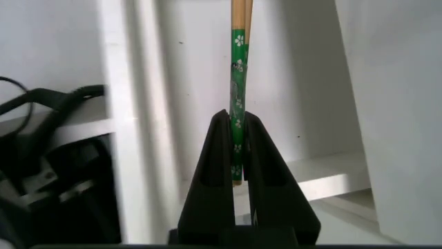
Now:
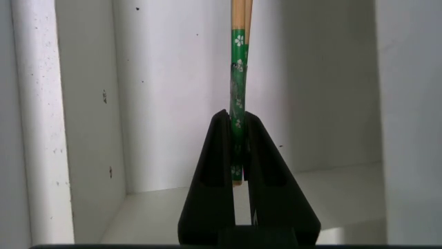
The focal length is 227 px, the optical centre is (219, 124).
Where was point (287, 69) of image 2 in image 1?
[292, 74]
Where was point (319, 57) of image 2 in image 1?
[315, 63]
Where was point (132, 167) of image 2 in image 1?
[181, 159]
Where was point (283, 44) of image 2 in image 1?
[286, 56]
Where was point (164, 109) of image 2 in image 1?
[202, 113]
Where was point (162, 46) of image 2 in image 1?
[197, 67]
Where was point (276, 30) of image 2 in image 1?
[280, 47]
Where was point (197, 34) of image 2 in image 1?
[222, 56]
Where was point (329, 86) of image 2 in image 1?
[325, 83]
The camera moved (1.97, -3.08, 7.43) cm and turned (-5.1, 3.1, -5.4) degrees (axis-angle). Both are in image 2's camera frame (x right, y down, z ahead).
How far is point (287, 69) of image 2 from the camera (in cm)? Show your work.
In image 1: (292, 74)
Lens distortion: small
Corrected for the turn = (292, 74) rotated by (5.1, -3.1, 5.4) degrees = (285, 60)
Disparity in y = 60 − 69 = -9 px, too small to triangulate
Depth ≈ 23.4 cm
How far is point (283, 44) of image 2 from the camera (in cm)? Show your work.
In image 1: (286, 56)
Lens distortion: small
Corrected for the turn = (286, 56) rotated by (5.1, -3.1, 5.4) degrees = (282, 41)
Disparity in y = 41 − 44 = -3 px, too small to triangulate
Depth ≈ 23.2 cm
